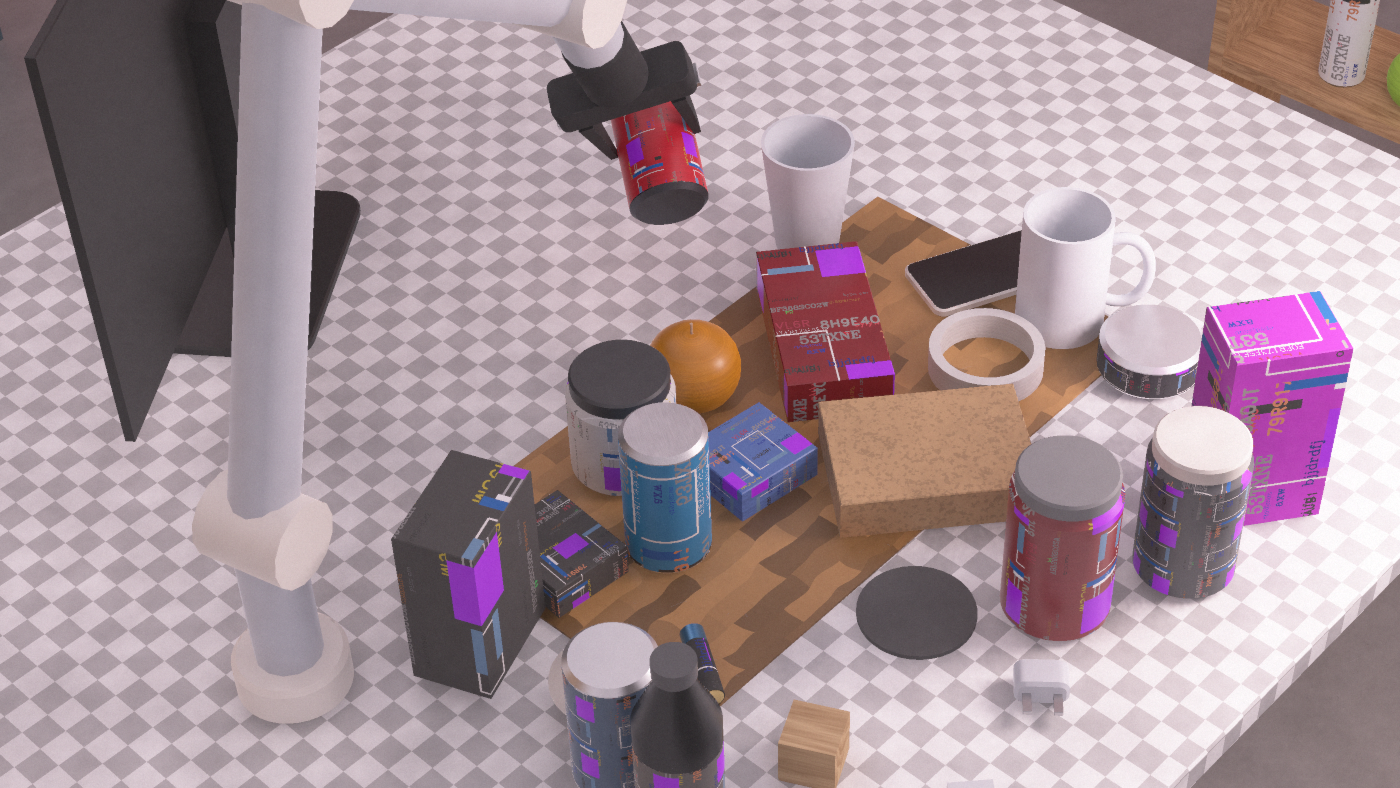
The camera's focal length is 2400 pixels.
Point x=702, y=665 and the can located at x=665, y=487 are 0.4ft apart.
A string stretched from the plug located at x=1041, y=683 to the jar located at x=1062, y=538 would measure 0.4ft.
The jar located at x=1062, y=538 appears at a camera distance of 5.5ft.
